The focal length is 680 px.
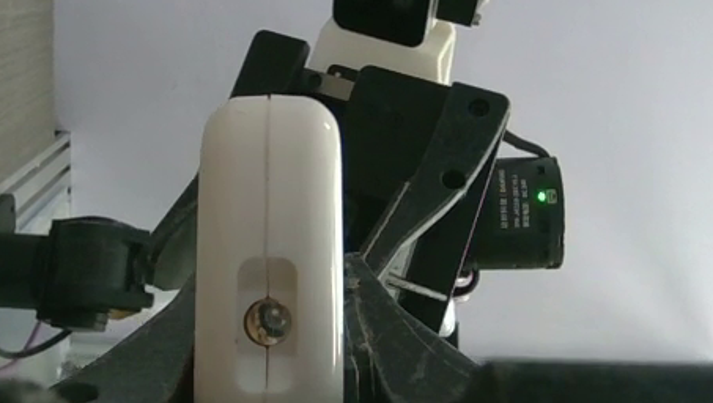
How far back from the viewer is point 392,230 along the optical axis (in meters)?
0.216

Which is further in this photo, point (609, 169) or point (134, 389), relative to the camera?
point (609, 169)

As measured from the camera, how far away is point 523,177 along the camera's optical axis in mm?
332

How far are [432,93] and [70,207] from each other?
0.697m

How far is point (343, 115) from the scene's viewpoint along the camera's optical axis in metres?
0.265

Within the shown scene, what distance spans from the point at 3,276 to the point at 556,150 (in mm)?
670

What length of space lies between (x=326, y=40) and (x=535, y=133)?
2.126 ft

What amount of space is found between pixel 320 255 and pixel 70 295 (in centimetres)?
48.9

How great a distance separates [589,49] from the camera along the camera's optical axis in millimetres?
860

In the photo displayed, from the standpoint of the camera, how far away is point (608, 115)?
2.929ft

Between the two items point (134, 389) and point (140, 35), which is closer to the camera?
point (134, 389)

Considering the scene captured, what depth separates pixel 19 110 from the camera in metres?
0.644

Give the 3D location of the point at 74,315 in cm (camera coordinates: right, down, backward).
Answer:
(-22.0, 8.9, -51.7)

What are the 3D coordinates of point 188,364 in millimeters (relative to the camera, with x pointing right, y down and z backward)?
(-22, 21, -88)

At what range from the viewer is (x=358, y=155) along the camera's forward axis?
262 mm

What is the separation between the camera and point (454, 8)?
27.6 cm

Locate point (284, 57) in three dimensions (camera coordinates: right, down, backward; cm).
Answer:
(-2.9, -5.6, -26.3)

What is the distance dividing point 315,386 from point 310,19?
0.768 m

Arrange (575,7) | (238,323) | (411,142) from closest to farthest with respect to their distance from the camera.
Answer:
(238,323), (411,142), (575,7)

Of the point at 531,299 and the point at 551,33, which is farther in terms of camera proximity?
the point at 531,299

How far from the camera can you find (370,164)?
0.854 ft

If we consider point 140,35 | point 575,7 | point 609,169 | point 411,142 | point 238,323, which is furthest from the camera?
point 609,169

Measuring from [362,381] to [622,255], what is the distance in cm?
94.8
